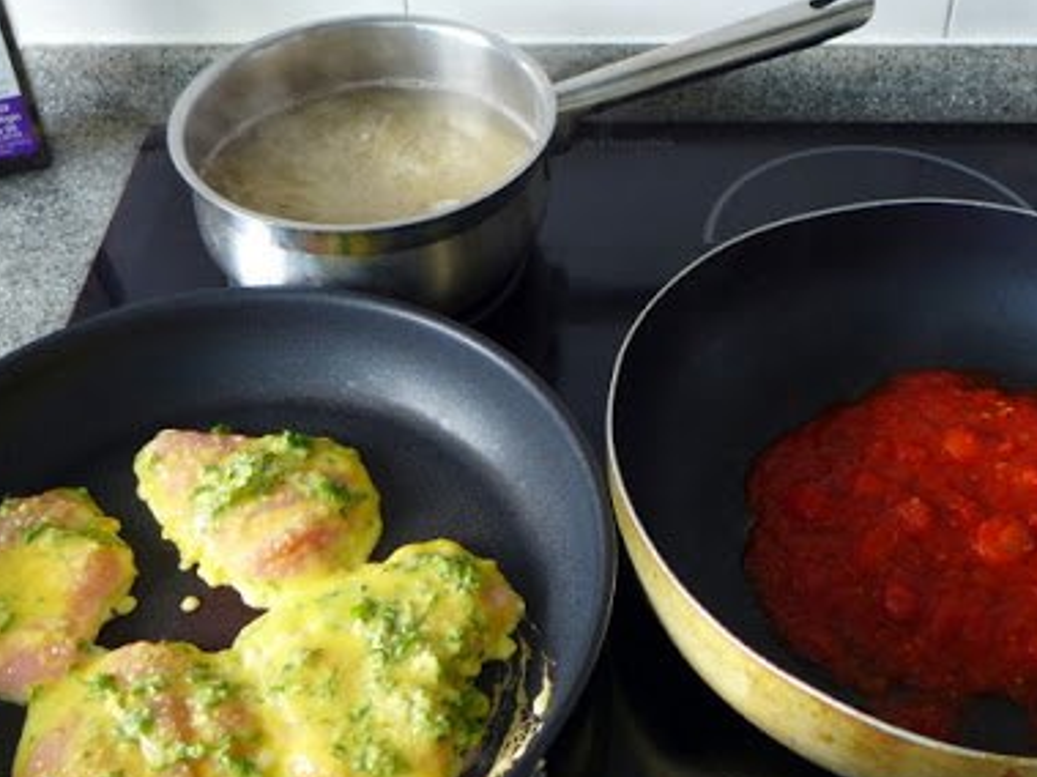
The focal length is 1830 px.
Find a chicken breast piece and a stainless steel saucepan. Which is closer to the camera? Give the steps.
Chicken breast piece: at (381, 685), depth ~ 66.8 cm
Stainless steel saucepan: at (444, 61), depth ~ 83.2 cm
Compare the depths: 66.8 < 83.2
Closer: chicken breast piece
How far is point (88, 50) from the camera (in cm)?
91.1
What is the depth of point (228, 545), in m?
0.724
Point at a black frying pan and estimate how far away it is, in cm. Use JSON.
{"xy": [953, 318], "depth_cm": 81.9}
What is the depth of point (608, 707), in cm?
67.8
